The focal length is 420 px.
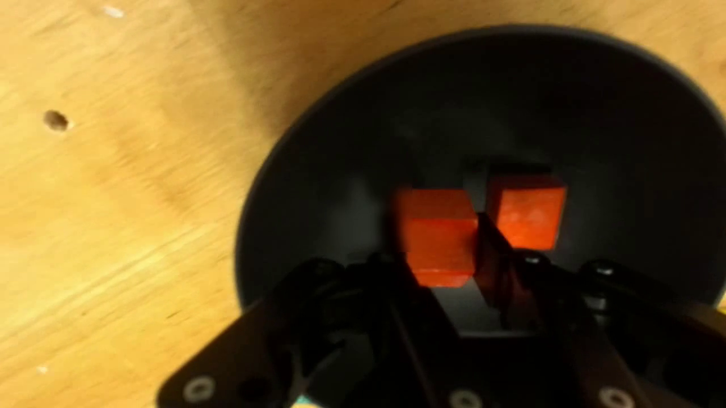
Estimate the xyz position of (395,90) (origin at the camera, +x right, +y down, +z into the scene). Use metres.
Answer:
(0.012, -0.046, 0.166)

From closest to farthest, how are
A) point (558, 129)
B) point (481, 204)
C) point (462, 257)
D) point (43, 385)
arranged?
point (462, 257), point (558, 129), point (481, 204), point (43, 385)

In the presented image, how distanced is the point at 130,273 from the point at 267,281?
0.088m

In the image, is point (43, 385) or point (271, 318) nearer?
point (271, 318)

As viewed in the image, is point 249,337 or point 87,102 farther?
point 87,102

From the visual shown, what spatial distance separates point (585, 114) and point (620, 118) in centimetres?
1.2

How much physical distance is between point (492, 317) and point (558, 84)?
12.0 cm

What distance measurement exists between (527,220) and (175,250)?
16.9 centimetres

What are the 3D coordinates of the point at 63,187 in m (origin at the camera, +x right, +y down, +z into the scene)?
(-0.139, -0.009, 0.192)

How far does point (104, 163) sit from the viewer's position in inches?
7.37

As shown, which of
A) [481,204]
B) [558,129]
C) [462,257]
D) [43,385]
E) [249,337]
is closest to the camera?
[249,337]

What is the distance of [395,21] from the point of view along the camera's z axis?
0.164 metres

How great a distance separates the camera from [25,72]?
0.168m

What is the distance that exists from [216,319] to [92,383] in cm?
9.6

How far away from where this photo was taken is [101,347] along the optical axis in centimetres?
23.9

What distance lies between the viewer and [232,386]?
0.258 ft

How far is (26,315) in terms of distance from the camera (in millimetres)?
226

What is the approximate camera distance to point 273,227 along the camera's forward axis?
6.89 inches

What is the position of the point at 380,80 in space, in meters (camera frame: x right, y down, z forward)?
(0.006, -0.049, 0.161)

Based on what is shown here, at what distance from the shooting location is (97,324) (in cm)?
23.1

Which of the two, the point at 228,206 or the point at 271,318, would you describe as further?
the point at 228,206

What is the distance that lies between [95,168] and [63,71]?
0.043 metres

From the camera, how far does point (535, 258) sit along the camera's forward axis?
127 mm
